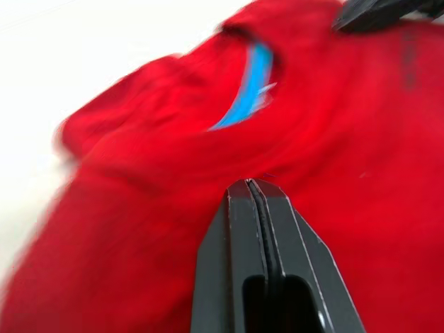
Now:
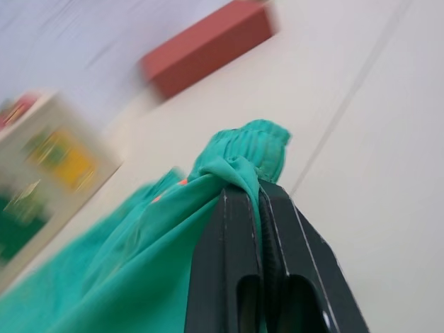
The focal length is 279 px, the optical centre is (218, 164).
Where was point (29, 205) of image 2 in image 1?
out of view
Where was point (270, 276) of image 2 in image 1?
on the gripper
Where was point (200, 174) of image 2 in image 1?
moved
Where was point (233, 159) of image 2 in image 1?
moved
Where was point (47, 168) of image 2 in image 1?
out of view
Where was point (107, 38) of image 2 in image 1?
out of view
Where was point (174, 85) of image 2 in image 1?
out of view
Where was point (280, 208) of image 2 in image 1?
on the gripper
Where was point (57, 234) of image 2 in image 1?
out of view
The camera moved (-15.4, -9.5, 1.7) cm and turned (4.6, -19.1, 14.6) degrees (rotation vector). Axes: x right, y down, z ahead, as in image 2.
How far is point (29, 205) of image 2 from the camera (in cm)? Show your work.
In image 1: out of view, so can't triangulate
Depth by eye ≈ 33.0 cm
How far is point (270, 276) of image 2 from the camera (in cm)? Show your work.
In image 1: it moves with the camera, so can't triangulate
Depth by eye ≈ 6.2 cm
